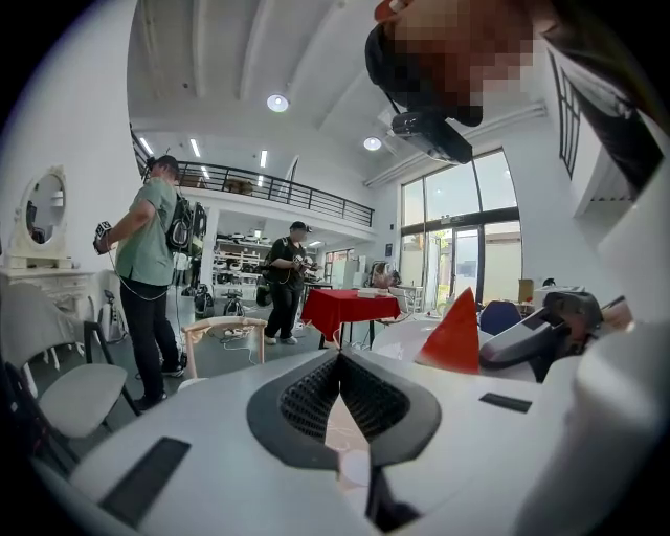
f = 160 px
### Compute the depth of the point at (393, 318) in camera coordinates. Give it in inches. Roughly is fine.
approx. 65 inches

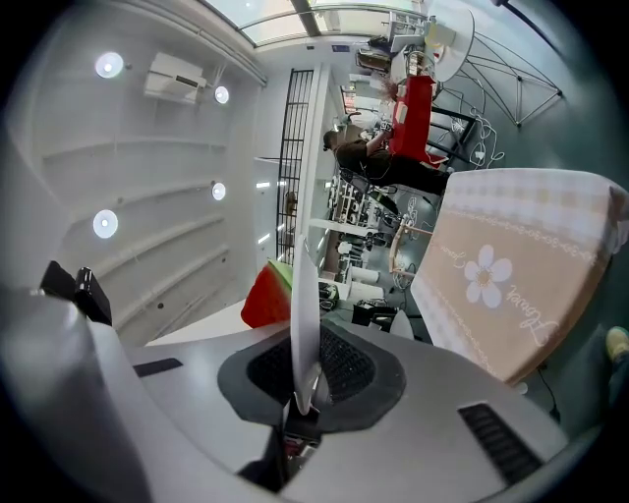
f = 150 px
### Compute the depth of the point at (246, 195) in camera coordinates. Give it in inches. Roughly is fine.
approx. 222 inches

